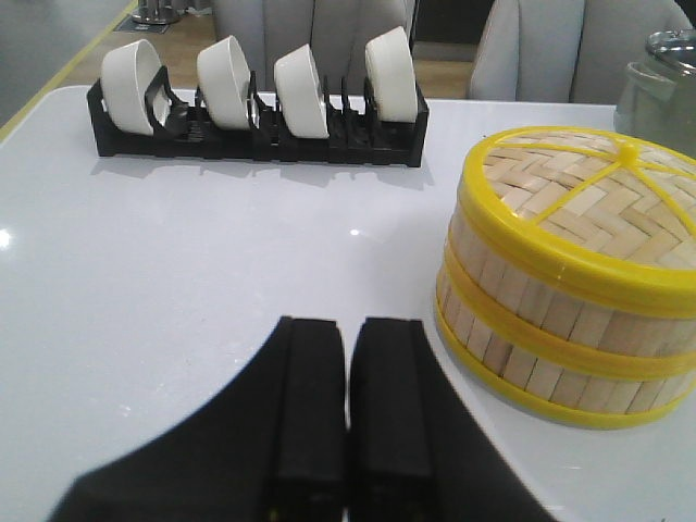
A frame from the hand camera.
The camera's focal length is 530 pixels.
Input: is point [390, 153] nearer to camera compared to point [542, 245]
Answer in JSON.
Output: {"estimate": false}
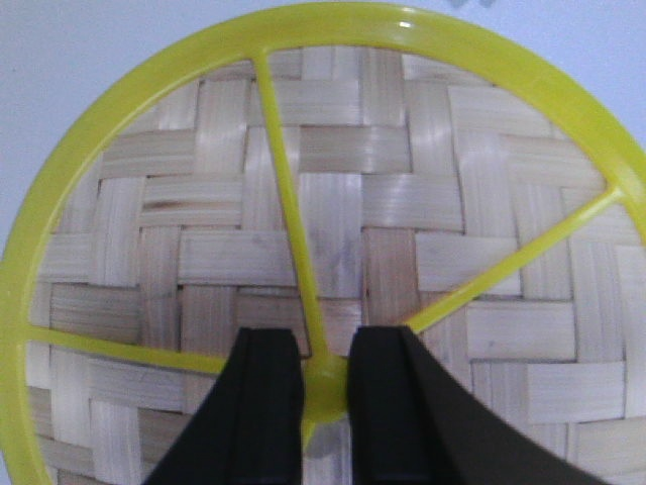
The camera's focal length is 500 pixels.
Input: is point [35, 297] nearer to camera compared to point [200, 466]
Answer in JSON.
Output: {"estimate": false}
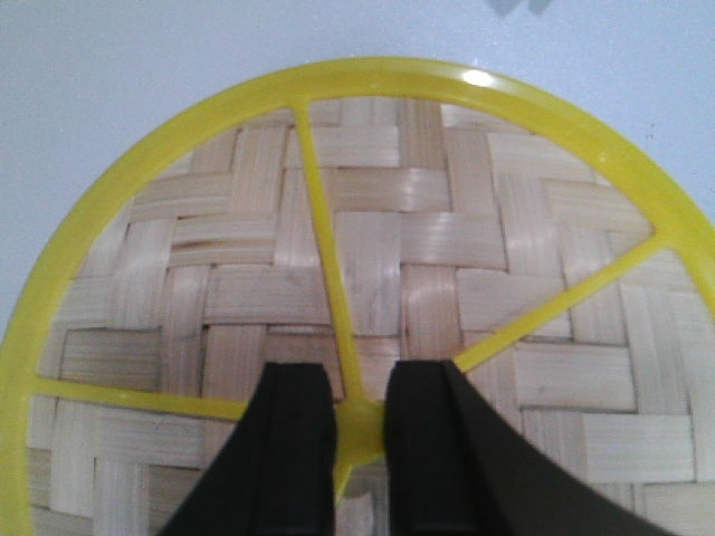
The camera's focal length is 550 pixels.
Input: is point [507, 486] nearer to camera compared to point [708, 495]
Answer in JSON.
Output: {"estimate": true}
